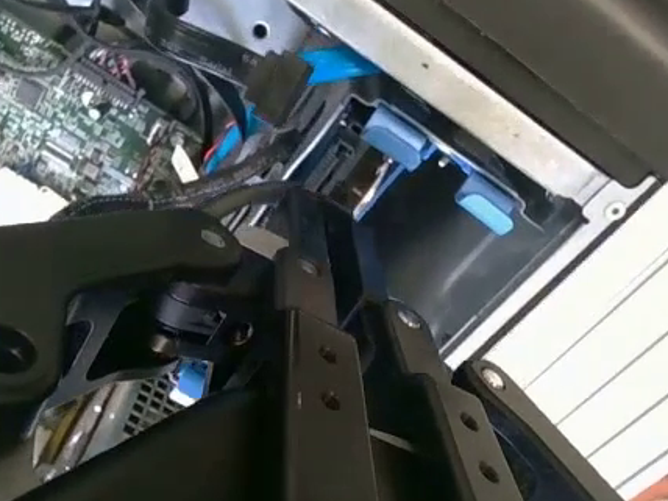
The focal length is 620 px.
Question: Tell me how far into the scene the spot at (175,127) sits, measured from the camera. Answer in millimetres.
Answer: 303

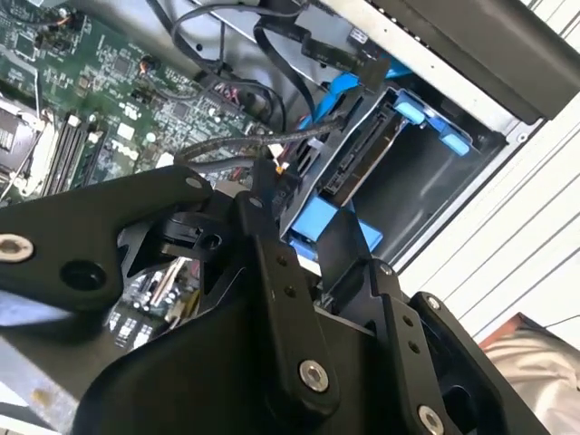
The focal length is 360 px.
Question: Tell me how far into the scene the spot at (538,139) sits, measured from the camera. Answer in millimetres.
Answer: 180

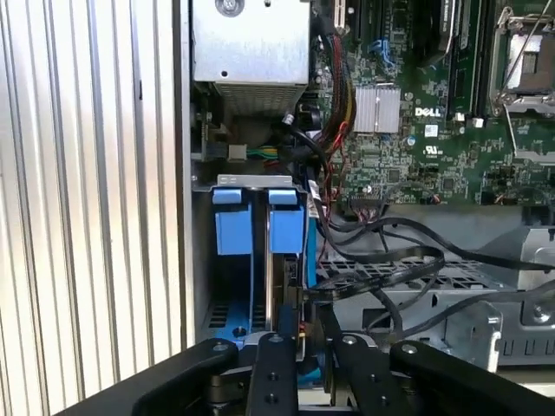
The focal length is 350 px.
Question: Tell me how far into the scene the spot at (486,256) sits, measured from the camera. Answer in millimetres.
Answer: 311

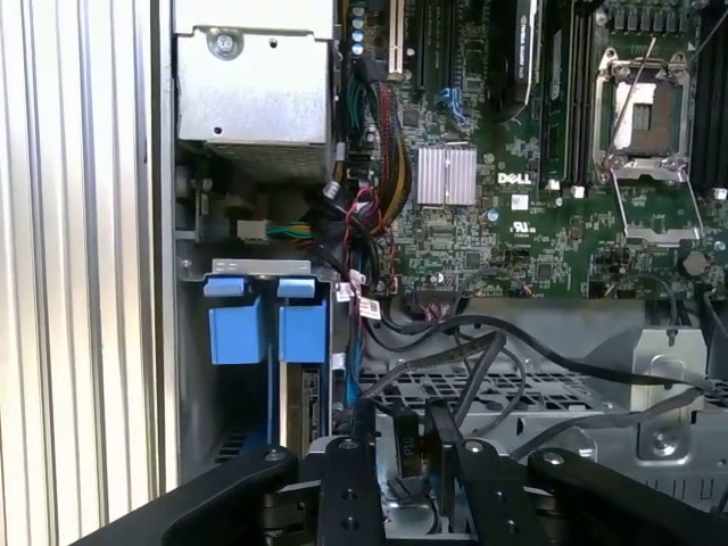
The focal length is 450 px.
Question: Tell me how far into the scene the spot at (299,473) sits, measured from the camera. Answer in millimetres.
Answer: 109

